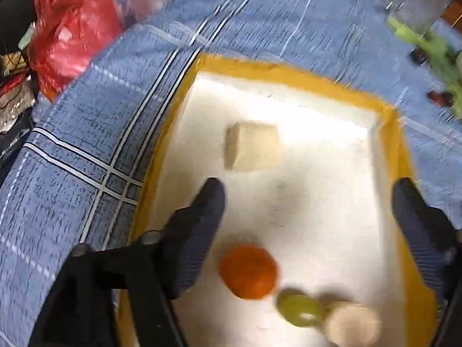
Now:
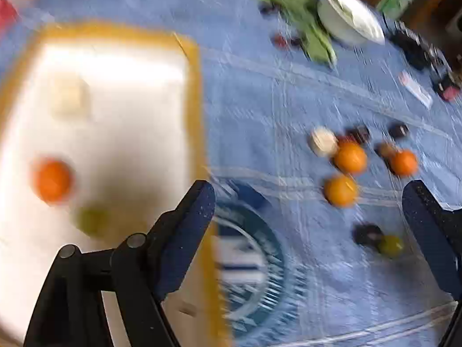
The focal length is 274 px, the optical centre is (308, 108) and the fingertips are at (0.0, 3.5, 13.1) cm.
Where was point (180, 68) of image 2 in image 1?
[369, 129]
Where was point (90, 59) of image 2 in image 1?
[265, 105]
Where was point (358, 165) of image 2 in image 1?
out of view
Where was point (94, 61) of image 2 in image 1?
[269, 106]
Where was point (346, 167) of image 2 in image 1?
out of view
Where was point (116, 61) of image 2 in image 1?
[299, 113]
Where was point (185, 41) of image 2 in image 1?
[386, 105]
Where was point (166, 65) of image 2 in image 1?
[353, 124]
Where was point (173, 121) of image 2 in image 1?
[366, 190]
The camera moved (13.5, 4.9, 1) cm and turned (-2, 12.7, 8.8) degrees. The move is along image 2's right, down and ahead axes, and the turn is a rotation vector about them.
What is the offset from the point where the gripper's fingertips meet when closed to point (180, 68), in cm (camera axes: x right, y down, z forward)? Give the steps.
In image 1: (369, 129)
Lens distortion: too large to triangulate
Estimated depth ≈ 25.6 cm
Right of the camera ≈ -13.1 cm
Down from the camera ≈ -4.0 cm
From the fingertips = (right, down, depth) - fingertips = (-13.1, -4.0, 25.6) - (0.0, 3.5, 13.1) = (-13.1, -7.5, 12.5) cm
Would closing now pinch that exact spot? no
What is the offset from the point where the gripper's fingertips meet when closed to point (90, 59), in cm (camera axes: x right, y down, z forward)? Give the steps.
In image 1: (265, 105)
Lens distortion: too large to triangulate
Estimated depth ≈ 20.8 cm
Right of the camera ≈ -22.2 cm
Down from the camera ≈ -4.9 cm
From the fingertips = (right, down, depth) - fingertips = (-22.2, -4.9, 20.8) - (0.0, 3.5, 13.1) = (-22.2, -8.4, 7.7) cm
Would closing now pinch that exact spot? no
